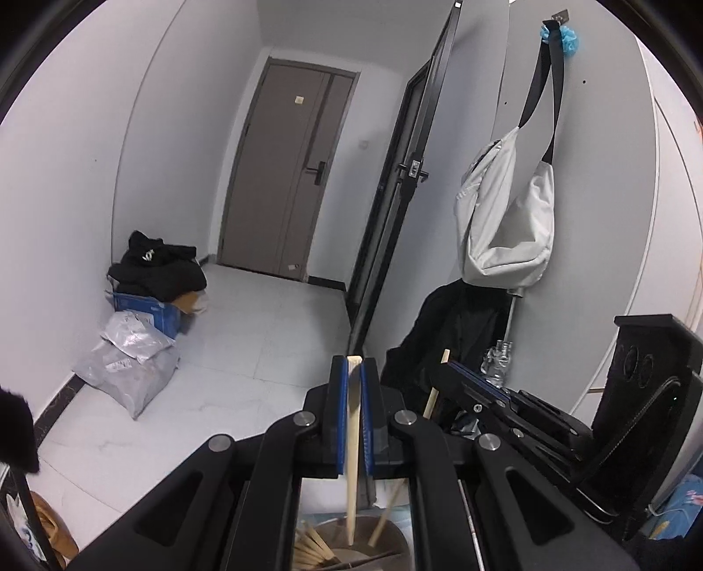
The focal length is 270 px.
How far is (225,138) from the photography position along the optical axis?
176.0 centimetres

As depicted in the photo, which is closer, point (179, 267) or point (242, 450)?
point (242, 450)

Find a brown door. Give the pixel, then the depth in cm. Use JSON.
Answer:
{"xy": [290, 176], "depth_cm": 212.0}

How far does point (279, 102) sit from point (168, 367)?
2204 mm

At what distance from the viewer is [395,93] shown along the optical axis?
1890mm

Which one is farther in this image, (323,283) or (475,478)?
(323,283)

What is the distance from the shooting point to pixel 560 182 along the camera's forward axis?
361mm

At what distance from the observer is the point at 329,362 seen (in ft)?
4.660

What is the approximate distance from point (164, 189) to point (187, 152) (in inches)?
12.55

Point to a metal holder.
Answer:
(352, 547)

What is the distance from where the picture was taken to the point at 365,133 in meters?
2.034

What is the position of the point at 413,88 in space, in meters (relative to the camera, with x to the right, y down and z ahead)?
(0.487, -1.648, 1.598)

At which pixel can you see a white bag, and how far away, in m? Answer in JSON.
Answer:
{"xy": [505, 220], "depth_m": 0.435}

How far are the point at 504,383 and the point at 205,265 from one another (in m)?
2.405

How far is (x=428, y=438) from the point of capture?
0.237ft

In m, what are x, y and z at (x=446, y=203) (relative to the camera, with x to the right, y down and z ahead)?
(0.316, -0.319, 0.819)

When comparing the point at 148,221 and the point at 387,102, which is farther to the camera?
the point at 387,102

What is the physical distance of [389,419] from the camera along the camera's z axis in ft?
0.282

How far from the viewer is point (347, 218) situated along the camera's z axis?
2.317 meters

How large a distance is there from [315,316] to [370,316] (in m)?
0.949
